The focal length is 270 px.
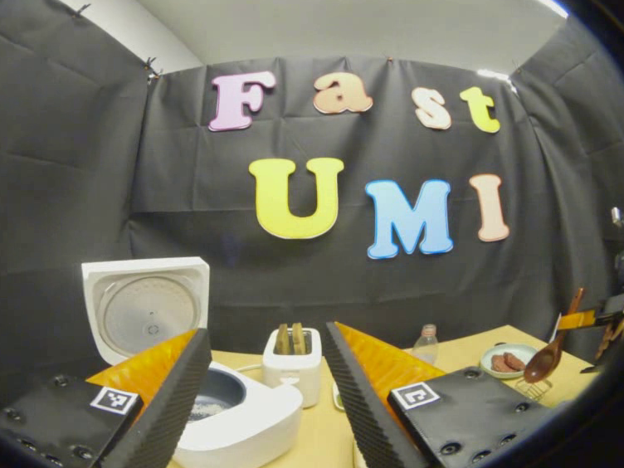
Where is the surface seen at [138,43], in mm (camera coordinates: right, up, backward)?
(-1334, 1788, -1266)

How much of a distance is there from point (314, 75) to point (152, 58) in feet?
3.136

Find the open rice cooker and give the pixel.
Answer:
(235, 426)

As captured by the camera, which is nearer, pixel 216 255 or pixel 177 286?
pixel 177 286

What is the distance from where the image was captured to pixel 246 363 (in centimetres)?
80.7

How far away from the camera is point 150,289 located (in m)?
0.393

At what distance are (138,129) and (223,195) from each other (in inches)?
23.35

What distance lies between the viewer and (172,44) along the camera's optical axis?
172.1 centimetres

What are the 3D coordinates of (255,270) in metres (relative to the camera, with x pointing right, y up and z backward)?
(-0.199, -0.148, -0.917)

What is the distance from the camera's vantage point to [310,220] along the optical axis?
0.926 metres

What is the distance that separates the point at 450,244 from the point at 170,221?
42.70 inches

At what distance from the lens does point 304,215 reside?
3.061 feet

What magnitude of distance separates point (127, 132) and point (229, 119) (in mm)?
470

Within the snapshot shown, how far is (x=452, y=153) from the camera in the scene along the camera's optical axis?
95.5 centimetres

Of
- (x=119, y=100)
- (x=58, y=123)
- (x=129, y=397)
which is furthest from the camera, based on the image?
(x=119, y=100)

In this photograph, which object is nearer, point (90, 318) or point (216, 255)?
point (90, 318)

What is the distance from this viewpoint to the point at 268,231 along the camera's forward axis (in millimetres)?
914

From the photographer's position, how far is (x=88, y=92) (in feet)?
1.941
